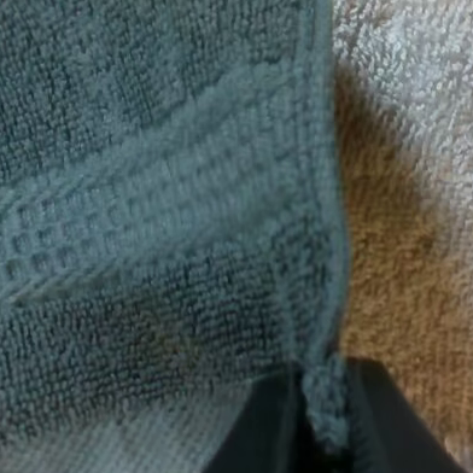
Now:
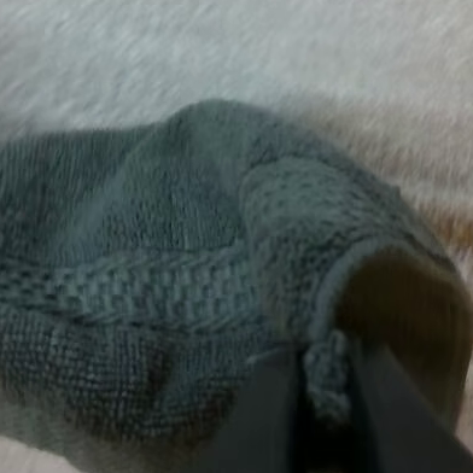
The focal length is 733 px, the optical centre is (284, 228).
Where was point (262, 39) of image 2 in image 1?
out of view
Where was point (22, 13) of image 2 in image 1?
out of view
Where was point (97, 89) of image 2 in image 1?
out of view
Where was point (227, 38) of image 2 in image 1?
out of view
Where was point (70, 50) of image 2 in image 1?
out of view
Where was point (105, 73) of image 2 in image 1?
out of view
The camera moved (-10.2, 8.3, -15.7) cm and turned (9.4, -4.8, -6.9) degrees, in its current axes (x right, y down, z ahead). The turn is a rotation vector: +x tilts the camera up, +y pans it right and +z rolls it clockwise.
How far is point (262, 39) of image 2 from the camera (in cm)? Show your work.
Same point in image 1: out of view, so can't triangulate
Depth by eye ~ 36.4 cm
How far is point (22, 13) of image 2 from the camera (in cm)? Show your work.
Same point in image 1: out of view, so can't triangulate
Depth by eye ~ 39.2 cm
